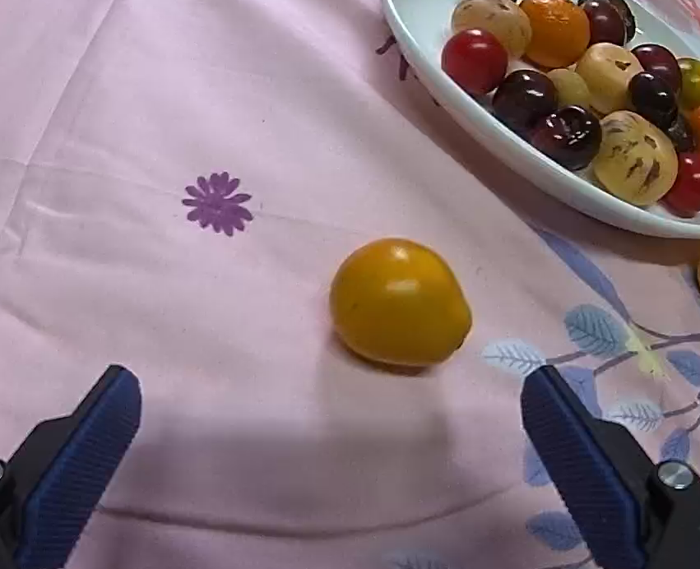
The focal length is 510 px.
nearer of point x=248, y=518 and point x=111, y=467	point x=111, y=467
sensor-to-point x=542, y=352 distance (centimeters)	17.3
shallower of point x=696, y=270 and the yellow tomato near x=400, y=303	yellow tomato near x=400, y=303
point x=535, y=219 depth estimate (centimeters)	20.5
